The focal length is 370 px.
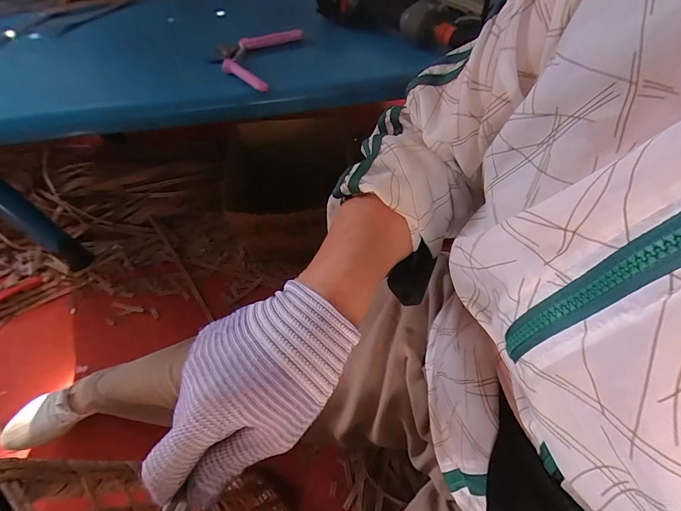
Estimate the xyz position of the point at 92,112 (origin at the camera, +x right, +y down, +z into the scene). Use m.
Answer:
(-0.357, -0.206, 0.528)

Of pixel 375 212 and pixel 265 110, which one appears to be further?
pixel 265 110

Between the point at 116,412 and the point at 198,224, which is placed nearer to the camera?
the point at 116,412

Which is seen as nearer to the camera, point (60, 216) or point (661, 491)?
point (661, 491)

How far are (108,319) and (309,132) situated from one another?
0.685 meters

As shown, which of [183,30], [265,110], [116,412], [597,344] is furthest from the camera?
[116,412]

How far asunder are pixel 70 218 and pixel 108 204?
0.105 m

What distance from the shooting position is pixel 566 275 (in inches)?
6.59

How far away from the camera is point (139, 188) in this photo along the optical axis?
3.325 ft

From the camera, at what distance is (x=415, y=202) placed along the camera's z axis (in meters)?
0.291

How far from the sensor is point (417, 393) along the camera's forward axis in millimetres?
407

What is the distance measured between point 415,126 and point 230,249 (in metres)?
0.745

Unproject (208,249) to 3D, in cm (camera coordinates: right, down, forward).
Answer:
(-34.8, -1.7, 97.2)

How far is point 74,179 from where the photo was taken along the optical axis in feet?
3.407

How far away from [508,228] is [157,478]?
221 mm

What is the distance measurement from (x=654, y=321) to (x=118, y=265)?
3.572ft

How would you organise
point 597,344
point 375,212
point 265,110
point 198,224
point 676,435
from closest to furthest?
point 676,435
point 597,344
point 375,212
point 265,110
point 198,224

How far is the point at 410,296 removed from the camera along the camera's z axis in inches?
13.06

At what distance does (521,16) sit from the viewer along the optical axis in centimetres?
22.6

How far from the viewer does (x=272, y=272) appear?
947mm

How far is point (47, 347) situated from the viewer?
0.888m

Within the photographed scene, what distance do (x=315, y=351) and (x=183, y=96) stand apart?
0.477 meters

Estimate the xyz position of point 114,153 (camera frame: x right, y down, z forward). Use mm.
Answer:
(-694, -312, 1127)
